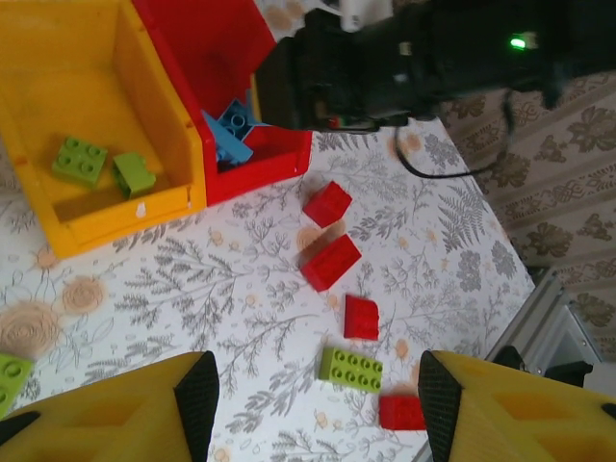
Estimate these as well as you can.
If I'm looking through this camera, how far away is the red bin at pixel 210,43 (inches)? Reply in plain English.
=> I'd say 15.4 in.
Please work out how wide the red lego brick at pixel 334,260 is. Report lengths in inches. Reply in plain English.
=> Somewhere near 1.4 in.
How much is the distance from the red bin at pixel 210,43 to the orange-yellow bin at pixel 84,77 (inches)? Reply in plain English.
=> The distance is about 5.0 in.
